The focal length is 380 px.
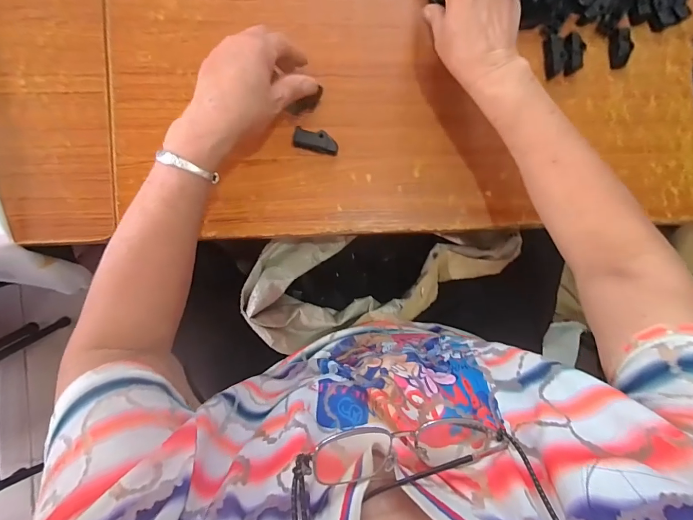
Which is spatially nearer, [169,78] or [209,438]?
[209,438]

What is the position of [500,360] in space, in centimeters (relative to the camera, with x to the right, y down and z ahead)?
(13.5, 8.9, 32.9)

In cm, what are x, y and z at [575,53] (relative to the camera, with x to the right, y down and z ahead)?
(27.0, -24.3, 44.9)

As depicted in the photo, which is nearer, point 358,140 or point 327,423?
point 327,423

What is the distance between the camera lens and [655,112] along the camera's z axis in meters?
0.47

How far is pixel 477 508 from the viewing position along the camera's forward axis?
0.21 meters

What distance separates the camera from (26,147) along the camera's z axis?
16.23 inches

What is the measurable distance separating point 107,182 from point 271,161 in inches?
6.96

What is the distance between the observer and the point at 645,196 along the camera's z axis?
46.9 centimetres

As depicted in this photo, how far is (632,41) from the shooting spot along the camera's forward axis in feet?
1.50

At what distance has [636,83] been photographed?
0.47m

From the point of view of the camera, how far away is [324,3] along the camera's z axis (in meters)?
0.44

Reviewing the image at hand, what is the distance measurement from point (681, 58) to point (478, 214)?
0.33 meters

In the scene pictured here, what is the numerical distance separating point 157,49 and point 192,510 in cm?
44.5

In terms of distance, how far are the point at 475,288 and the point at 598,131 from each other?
0.25 metres

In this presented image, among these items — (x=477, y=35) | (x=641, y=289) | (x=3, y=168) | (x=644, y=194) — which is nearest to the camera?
(x=641, y=289)

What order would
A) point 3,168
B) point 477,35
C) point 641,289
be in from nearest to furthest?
point 641,289 < point 477,35 < point 3,168

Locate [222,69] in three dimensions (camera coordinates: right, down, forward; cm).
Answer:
(-10.6, -16.3, 33.6)

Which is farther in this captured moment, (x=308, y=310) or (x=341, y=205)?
(x=308, y=310)

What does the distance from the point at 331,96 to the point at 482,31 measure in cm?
16.5

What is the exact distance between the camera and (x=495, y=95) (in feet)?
1.19

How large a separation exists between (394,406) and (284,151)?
29.8 centimetres

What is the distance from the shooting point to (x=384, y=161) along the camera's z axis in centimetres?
44.6
